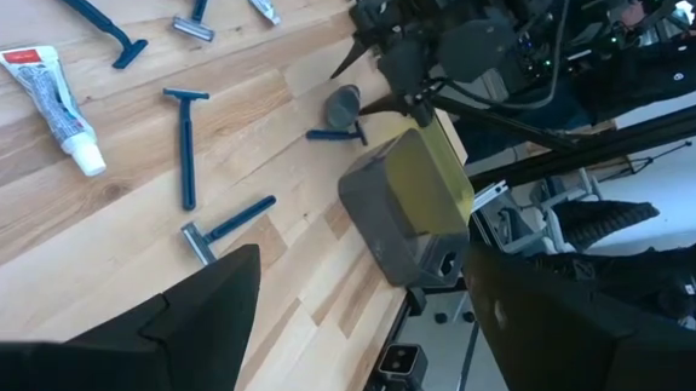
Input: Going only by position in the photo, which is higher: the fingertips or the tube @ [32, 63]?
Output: The tube @ [32, 63]
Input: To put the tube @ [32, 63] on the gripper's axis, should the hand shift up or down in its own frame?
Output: Up
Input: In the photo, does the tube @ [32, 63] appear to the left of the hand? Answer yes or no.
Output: Yes
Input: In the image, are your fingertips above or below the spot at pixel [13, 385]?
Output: Above
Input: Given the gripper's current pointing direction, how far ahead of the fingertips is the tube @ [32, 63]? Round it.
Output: 19 cm
